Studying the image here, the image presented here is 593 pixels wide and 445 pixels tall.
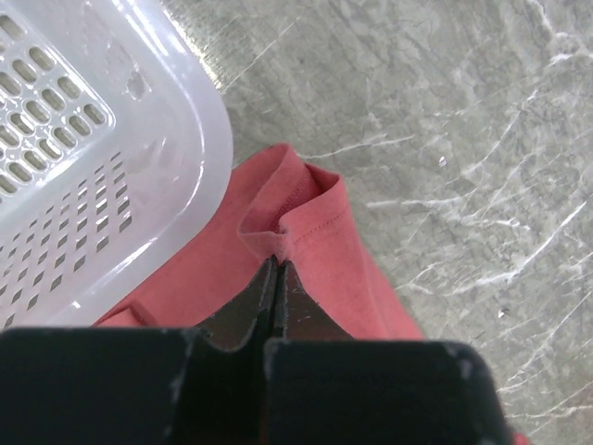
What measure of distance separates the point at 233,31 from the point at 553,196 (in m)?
0.30

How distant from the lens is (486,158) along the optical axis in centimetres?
27.9

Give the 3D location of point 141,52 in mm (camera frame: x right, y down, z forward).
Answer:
(-42, -47, 97)

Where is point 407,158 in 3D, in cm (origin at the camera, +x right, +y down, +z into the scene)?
(8.0, -4.7, 25.8)

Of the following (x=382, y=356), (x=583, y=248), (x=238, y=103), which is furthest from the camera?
(x=583, y=248)

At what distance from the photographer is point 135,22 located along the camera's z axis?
0.09 metres

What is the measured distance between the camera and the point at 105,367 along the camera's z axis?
3.2 centimetres

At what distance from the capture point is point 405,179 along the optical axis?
10.34 inches

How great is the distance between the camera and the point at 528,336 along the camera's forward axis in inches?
14.66

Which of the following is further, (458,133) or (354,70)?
(458,133)

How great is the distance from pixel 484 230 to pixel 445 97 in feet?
0.39

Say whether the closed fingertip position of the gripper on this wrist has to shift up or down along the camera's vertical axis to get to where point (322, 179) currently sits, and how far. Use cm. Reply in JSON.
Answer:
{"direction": "up", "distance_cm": 4.4}

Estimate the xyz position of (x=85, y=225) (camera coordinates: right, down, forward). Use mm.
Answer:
(-84, 0, 145)

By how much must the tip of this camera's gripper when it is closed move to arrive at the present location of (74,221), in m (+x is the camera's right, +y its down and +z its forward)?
(-0.088, -0.019, 0.004)

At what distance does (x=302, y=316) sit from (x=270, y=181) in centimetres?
12.6

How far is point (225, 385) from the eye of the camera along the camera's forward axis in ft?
0.16

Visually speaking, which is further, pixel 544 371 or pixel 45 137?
pixel 544 371

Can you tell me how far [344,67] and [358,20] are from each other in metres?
0.03

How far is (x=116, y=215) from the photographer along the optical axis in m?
0.14

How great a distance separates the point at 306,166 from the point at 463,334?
0.24 meters

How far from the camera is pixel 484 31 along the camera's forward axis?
244 mm

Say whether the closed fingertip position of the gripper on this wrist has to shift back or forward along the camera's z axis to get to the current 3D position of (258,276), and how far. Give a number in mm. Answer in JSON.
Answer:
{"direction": "back", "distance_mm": 28}

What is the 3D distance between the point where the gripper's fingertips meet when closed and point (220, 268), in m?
0.10

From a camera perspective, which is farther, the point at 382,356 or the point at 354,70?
the point at 354,70

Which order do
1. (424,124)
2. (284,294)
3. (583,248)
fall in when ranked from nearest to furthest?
(284,294), (424,124), (583,248)

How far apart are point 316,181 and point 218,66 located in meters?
0.09

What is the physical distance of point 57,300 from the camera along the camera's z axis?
0.12 m
